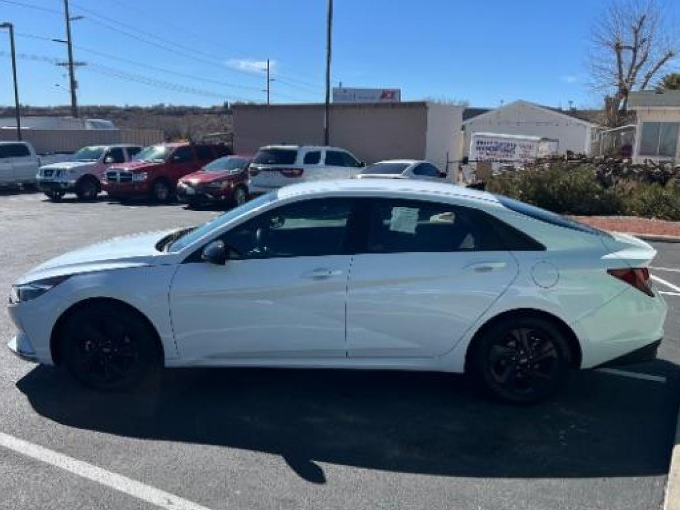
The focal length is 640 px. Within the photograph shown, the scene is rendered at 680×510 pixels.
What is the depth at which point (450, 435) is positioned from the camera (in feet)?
13.1

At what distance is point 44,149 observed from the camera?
3478 cm

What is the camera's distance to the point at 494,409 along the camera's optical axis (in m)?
4.37

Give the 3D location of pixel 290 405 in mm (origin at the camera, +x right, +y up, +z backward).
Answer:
(-347, -1045, -4405)

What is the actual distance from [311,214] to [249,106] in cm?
2505

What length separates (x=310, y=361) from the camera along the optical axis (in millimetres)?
4399

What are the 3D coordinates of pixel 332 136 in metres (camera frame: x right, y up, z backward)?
(-0.33, 4.97, -27.00)

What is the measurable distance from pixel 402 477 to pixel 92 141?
35.9 metres

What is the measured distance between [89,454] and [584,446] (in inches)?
118

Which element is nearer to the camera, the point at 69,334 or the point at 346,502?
the point at 346,502

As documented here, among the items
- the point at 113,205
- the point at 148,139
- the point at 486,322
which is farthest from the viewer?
the point at 148,139

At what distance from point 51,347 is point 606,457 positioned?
12.3 ft

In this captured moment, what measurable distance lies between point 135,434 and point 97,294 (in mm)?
1018

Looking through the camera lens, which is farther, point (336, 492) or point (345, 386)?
point (345, 386)

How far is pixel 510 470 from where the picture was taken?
358cm

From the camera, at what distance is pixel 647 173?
17270 millimetres

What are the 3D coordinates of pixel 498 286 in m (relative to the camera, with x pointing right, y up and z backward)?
(1.06, -0.21, -4.21)

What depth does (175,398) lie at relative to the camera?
4.51 metres

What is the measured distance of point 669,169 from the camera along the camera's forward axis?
17320mm

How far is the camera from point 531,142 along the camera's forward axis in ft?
89.8

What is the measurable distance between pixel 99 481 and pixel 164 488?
363mm

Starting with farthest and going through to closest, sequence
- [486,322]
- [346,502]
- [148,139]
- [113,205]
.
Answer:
[148,139] > [113,205] > [486,322] > [346,502]

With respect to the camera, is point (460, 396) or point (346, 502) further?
point (460, 396)
